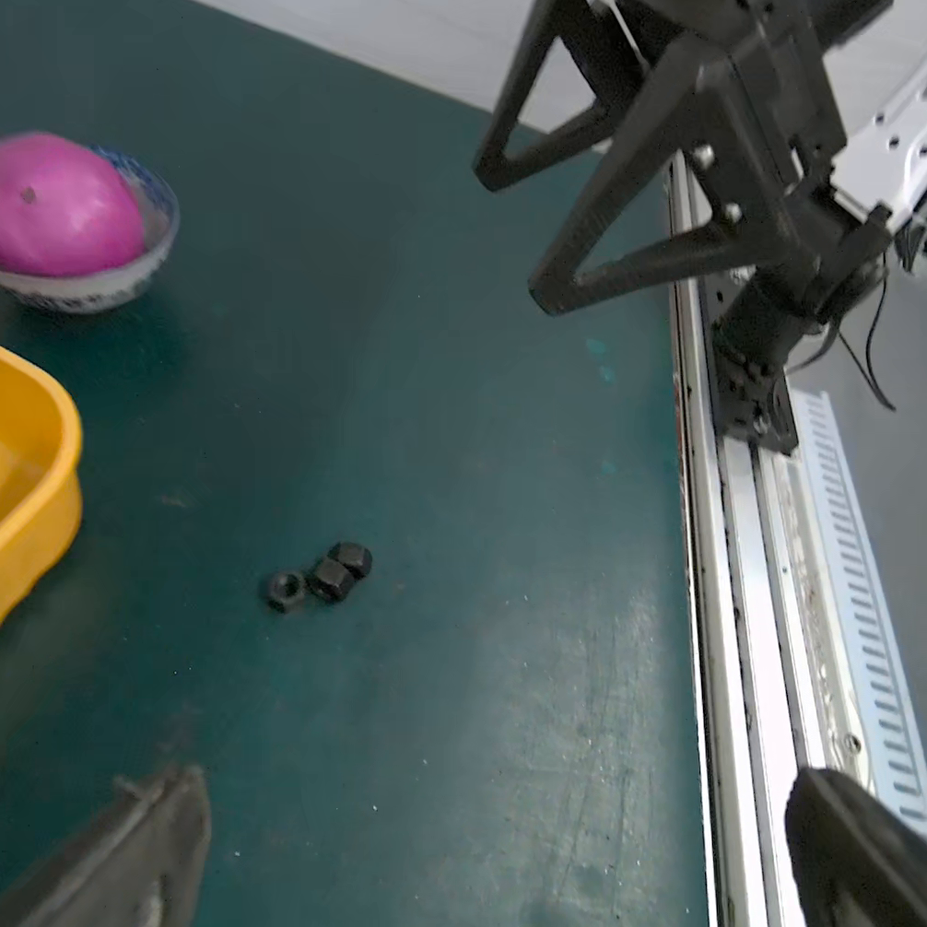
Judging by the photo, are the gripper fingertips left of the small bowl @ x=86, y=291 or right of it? right
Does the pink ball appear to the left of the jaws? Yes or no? yes
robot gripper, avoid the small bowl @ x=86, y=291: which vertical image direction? down
